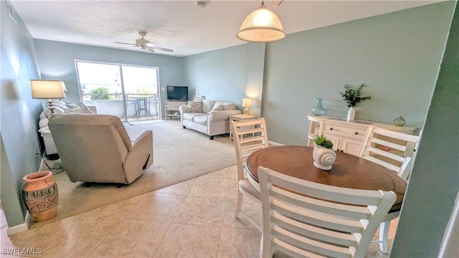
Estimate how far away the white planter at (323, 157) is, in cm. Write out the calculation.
Endpoints: (312, 152), (336, 159)
Physical span ≈ 16.7 cm
Span in pixels = √((336 − 312)² + (159 − 152)²) = 25 px
Focal length ≈ 190 px
Distance = focal length × physical span ÷ span in pixels = 190 × 16.7 ÷ 25 = 126.9 cm
